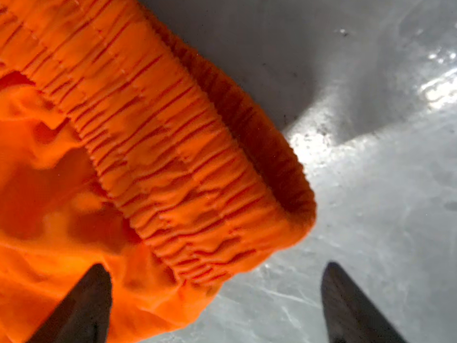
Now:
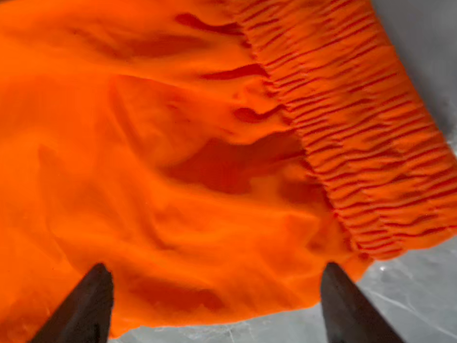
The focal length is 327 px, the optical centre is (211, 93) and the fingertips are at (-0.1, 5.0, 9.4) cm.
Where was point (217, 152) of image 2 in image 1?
[25, 182]
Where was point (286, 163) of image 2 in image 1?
[77, 192]
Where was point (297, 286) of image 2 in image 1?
[159, 311]
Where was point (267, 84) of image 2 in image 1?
[40, 93]
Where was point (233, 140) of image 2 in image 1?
[37, 165]
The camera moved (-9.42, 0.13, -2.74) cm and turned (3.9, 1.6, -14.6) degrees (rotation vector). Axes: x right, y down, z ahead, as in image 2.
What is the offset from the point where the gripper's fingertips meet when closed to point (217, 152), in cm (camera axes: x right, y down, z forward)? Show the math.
Match in image 1: (25, 182)
Lens distortion: small
Without the rotation = (25, 182) rotated by (-3.9, -1.6, 14.6) degrees = (-10, 155)
Parallax in x = -10 - 217 = -227 px
Pixels from centre = -10 - 211 = -221 px
Depth = (focal length × move right - pixels from centre × move ahead) / parallax = (327 × (-9.42) - (-221) × (-2.74)) / (-227) = (-3080.34 - 605.54) / (-227) = -3685.88 / (-227) = 16.2 cm
Right of the camera = (x - centre x) × depth / focal length = (217 - 211) × 16.2 / 327 = 0.3 cm
Down from the camera = (y - centre y) × depth / focal length = (152 - 93) × 16.2 / 327 = 2.9 cm
From the fingertips = (right, down, depth) - fingertips = (0.3, 2.9, 16.2) - (-0.1, 5.0, 9.4) = (0.4, -2.1, 6.8) cm
Between the fingers? no
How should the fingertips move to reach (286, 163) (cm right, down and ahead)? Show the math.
Match in image 1: (77, 192)
Lens distortion: small
Without the rotation = (77, 192) rotated by (-3.9, -1.6, 14.6) degrees = (39, 178)
Parallax in x = 39 - 286 = -247 px
Pixels from centre = 39 - 211 = -172 px
Depth = (focal length × move right - pixels from centre × move ahead) / parallax = (327 × (-9.42) - (-172) × (-2.74)) / (-247) = (-3080.34 - 471.28) / (-247) = -3551.62 / (-247) = 14.4 cm
Right of the camera ≈ 3.3 cm
Down from the camera ≈ 2.9 cm
From the fingertips = (right, down, depth) - fingertips = (3.3, 2.9, 14.4) - (-0.1, 5.0, 9.4) = (3.4, -2.1, 5.0) cm
Between the fingers? no
